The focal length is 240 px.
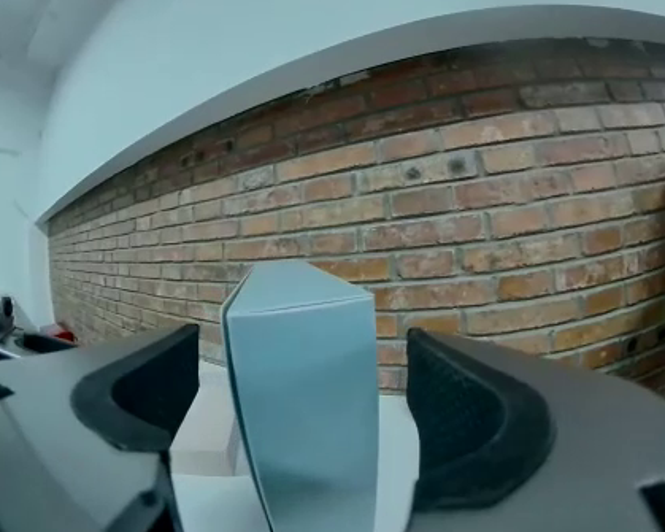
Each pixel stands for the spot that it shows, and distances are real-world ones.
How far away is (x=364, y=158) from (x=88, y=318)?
1.684 meters

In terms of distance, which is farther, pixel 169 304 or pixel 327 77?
pixel 169 304

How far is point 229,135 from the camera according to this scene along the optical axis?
1.810ft

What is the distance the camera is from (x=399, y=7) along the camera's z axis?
0.837 ft

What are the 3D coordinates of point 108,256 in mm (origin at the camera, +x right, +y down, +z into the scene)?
(-1023, 3, 837)

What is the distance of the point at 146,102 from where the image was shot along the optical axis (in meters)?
0.464

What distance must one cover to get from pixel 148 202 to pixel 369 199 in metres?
0.781

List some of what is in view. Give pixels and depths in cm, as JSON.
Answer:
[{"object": "box", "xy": [308, 439], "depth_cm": 8.6}]

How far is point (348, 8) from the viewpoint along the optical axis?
0.278 meters

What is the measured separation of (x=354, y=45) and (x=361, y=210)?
314 mm

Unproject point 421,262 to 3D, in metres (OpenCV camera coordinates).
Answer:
(0.170, -0.003, 0.455)

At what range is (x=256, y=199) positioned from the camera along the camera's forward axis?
54.9cm

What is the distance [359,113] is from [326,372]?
513 millimetres

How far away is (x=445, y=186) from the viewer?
16.58 inches

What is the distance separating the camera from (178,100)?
1.388 ft

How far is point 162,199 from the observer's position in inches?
26.28

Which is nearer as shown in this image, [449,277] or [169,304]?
[449,277]

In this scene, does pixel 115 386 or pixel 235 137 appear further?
pixel 235 137
